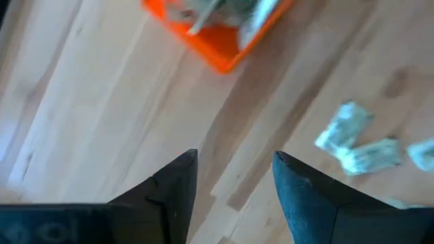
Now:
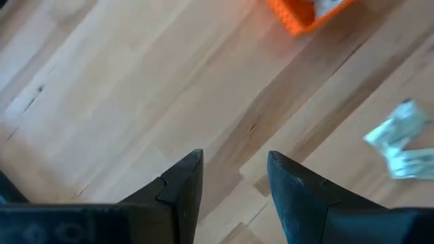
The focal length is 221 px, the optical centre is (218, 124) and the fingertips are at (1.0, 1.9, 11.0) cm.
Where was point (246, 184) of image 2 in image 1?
[219, 203]
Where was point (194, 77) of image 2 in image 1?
[152, 121]
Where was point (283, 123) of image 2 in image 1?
[240, 143]
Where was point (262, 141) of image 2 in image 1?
[224, 164]
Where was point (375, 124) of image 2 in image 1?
[321, 129]
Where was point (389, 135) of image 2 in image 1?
[336, 136]
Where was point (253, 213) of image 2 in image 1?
[231, 227]
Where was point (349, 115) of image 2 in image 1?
[296, 126]
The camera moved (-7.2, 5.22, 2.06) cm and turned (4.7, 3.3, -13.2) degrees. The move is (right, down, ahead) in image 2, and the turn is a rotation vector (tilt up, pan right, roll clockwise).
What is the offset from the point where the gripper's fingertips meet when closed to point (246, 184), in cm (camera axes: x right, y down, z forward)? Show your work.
In image 1: (219, 203)
Lens distortion: small
Corrected for the turn = (219, 203) rotated by (-4.7, -3.3, 13.2) degrees = (185, 221)
Shift in x = 185 − 246 = -61 px
Pixels from centre = 185 − 218 = -33 px
Depth = (focal length × move right − pixels from centre × move ahead) ÷ shift = (221 × (-7.2) − (-33) × 2.06) ÷ (-61) = (-1591.2 − (-67.98)) ÷ (-61) = -1523.22 ÷ (-61) = 25.0 cm
Right of the camera = (x − centre x) × depth ÷ focal length = (246 − 218) × 25.0 ÷ 221 = 3.2 cm
Down from the camera = (y − centre y) × depth ÷ focal length = (184 − 124) × 25.0 ÷ 221 = 6.8 cm
Offset = (right, down, depth) − fingertips = (3.2, 6.8, 25.0) − (1.0, 1.9, 11.0) = (2.2, 4.9, 14.0) cm
Between the fingers? no
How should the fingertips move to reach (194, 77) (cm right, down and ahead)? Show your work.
In image 1: (152, 121)
Lens distortion: small
Corrected for the turn = (152, 121) rotated by (-4.7, -3.3, 13.2) degrees = (138, 122)
Shift in x = 138 − 194 = -56 px
Pixels from centre = 138 − 218 = -80 px
Depth = (focal length × move right − pixels from centre × move ahead) ÷ shift = (221 × (-7.2) − (-80) × 2.06) ÷ (-56) = (-1591.2 − (-164.8)) ÷ (-56) = -1426.4 ÷ (-56) = 25.5 cm
Right of the camera = (x − centre x) × depth ÷ focal length = (194 − 218) × 25.5 ÷ 221 = -2.8 cm
Down from the camera = (y − centre y) × depth ÷ focal length = (77 − 124) × 25.5 ÷ 221 = -5.4 cm
Offset = (right, down, depth) − fingertips = (-2.8, -5.4, 25.5) − (1.0, 1.9, 11.0) = (-3.8, -7.3, 14.5) cm
Between the fingers? no
